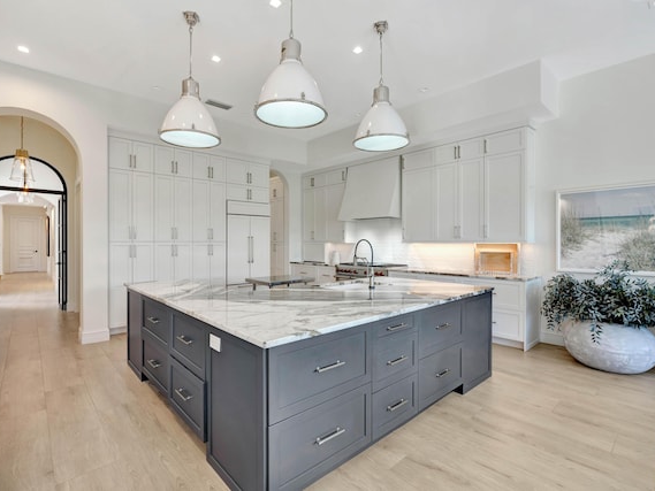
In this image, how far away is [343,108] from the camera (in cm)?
513

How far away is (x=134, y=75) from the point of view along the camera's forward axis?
4.07 meters

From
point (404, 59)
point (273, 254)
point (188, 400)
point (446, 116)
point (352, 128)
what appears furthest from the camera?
point (273, 254)

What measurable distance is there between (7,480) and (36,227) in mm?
15650

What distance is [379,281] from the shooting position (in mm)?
3511

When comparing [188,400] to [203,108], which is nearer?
[188,400]

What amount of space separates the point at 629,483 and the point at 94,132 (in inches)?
230

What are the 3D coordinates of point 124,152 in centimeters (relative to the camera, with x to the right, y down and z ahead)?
(-283, -130, 478)

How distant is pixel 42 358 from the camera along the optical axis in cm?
369

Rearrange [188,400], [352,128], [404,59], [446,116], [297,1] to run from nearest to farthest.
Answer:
[188,400] → [297,1] → [404,59] → [446,116] → [352,128]

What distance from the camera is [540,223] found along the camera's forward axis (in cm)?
457

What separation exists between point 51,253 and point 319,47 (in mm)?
13219

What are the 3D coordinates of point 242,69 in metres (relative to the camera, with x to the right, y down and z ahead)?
(-0.97, -2.00, 3.95)

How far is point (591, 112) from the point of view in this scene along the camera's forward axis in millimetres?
4185

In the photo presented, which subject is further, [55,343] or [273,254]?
[273,254]

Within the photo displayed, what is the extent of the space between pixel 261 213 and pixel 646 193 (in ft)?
17.1

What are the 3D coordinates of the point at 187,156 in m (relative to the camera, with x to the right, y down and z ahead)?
(-2.20, -1.38, 5.39)

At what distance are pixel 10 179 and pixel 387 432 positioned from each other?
7493 mm

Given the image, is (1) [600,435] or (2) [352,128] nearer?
(1) [600,435]

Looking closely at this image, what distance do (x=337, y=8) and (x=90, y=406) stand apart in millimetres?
3748

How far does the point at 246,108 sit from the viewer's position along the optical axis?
201 inches

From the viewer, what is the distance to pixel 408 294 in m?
2.71

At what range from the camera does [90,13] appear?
2.95m
